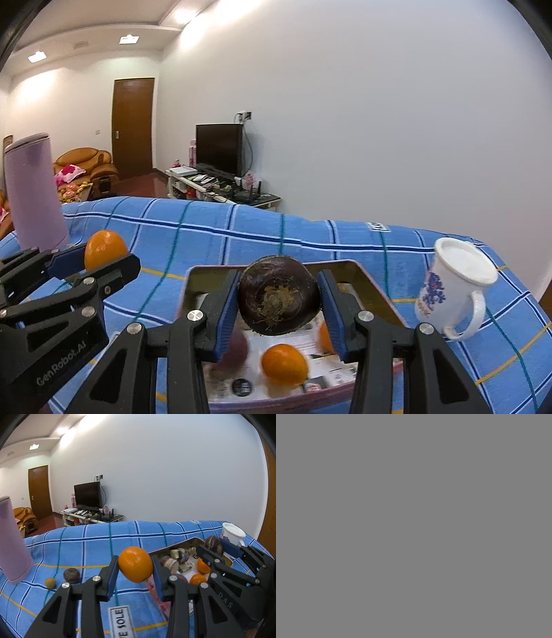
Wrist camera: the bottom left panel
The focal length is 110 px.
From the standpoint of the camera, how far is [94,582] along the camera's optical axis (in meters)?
0.070

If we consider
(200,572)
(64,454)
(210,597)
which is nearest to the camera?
(210,597)

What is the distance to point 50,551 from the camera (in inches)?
9.46

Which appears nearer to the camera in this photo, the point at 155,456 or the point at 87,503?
the point at 155,456

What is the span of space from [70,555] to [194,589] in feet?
0.943

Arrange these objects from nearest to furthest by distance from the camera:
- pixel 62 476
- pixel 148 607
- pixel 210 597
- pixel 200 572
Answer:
1. pixel 210 597
2. pixel 148 607
3. pixel 200 572
4. pixel 62 476

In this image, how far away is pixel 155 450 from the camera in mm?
996

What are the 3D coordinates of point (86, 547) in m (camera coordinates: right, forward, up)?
(-0.133, 0.266, -0.043)

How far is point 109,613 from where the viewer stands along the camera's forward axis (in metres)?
0.138

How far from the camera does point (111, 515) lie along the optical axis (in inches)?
58.29

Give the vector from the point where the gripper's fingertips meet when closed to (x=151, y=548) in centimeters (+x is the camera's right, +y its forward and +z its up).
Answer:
(4.6, 16.1, -1.2)

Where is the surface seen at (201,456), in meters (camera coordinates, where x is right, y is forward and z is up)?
(0.734, 0.760, 0.841)

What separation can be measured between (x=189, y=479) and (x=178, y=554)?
3.593ft

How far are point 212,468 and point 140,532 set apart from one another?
1.168 m

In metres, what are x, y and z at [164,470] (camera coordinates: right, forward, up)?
(0.352, 1.063, 0.730)

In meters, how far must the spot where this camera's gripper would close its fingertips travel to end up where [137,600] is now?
0.099

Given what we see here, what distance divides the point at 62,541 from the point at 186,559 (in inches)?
13.62

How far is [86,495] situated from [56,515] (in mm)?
2508

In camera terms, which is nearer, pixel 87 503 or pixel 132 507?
pixel 132 507

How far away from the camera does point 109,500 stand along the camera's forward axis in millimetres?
1641

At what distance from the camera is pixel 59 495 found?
2564 millimetres

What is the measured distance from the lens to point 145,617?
0.443ft

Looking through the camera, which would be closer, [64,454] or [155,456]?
[155,456]

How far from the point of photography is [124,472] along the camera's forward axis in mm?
1330

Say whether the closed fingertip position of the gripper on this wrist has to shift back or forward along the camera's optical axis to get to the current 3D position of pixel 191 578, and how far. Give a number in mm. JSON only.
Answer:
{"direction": "forward", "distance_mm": 47}

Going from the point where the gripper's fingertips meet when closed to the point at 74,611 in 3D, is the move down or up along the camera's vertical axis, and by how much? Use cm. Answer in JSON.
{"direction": "down", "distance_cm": 2.4}

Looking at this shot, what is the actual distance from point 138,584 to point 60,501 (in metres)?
3.541
